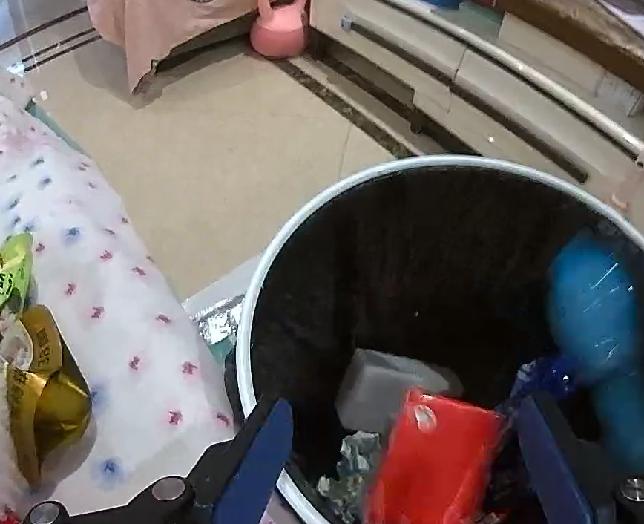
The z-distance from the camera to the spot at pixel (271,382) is 17.1 centimetres.
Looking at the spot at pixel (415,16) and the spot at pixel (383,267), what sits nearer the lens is the spot at pixel (383,267).
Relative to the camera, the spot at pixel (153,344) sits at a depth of 18.8 centimetres.
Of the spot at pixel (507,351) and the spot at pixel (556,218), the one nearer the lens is the spot at pixel (556,218).
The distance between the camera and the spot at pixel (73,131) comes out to 111.6 centimetres.
